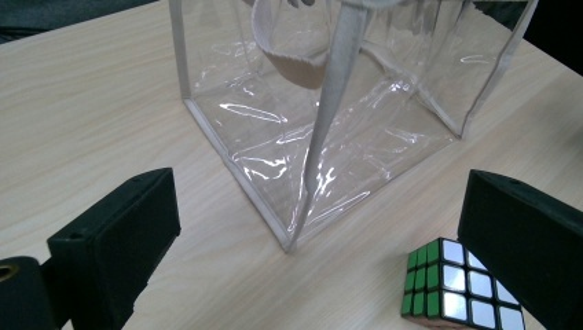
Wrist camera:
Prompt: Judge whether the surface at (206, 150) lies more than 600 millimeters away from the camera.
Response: no

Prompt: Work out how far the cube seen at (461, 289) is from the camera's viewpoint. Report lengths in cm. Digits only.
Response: 20.1

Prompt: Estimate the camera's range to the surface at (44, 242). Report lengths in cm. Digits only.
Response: 24.2

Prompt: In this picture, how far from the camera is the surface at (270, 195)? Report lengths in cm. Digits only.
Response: 28.3

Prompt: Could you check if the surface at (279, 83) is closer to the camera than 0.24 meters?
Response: no

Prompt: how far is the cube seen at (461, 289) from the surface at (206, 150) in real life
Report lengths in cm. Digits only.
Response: 24.5

